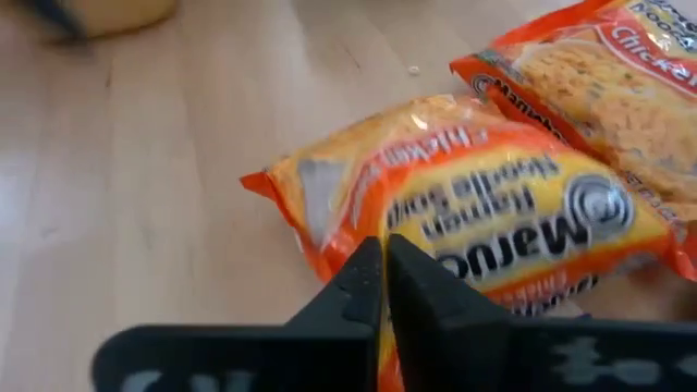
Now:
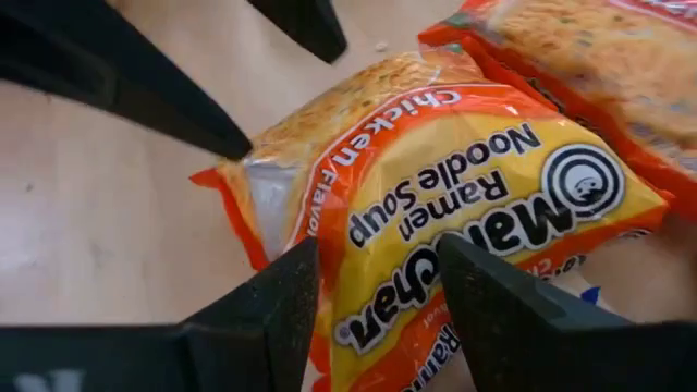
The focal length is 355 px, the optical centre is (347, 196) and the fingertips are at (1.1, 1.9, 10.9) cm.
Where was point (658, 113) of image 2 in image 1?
[647, 166]
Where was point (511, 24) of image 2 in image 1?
[533, 67]
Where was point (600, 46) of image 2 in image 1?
[607, 99]
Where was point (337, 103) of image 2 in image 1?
[382, 124]
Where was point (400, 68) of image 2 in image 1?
[436, 106]
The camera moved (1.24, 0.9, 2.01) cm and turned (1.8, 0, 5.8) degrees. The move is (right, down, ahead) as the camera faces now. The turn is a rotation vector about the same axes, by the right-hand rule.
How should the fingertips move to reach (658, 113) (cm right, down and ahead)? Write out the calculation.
In image 1: (647, 166)
Lens distortion: small
Without the rotation = (647, 166) rotated by (-1.8, 0, -5.8) degrees = (642, 147)
Parallax in y = 147 - 113 = 34 px
Pixels from centre = 147 - 196 = -49 px
Depth = (focal length × move down - pixels from centre × move ahead) / parallax = (355 × 0.9 - (-49) × 2.01) / 34 = (319.5 - (-98.49)) / 34 = 417.99 / 34 = 12.3 cm
Right of the camera = (x - centre x) × depth / focal length = (658 - 347) × 12.3 / 355 = 10.8 cm
Down from the camera = (y - centre y) × depth / focal length = (113 - 196) × 12.3 / 355 = -2.9 cm
From the fingertips = (right, down, depth) - fingertips = (10.8, -2.9, 12.3) - (1.1, 1.9, 10.9) = (9.7, -4.8, 1.4) cm
Would closing now pinch that exact spot? no
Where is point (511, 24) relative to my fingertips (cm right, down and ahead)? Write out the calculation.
In image 1: (533, 67)
Lens distortion: small
Without the rotation = (533, 67) rotated by (-1.8, 0, -5.8) degrees = (518, 62)
Parallax in y = 62 - 24 = 38 px
Pixels from centre = 62 - 196 = -134 px
Depth = (focal length × move down - pixels from centre × move ahead) / parallax = (355 × 0.9 - (-134) × 2.01) / 38 = (319.5 - (-269.34)) / 38 = 588.84 / 38 = 15.5 cm
Right of the camera ≈ 7.3 cm
Down from the camera ≈ -7.6 cm
From the fingertips = (right, down, depth) - fingertips = (7.3, -7.6, 15.5) - (1.1, 1.9, 10.9) = (6.2, -9.5, 4.6) cm
Would closing now pinch that exact spot? no
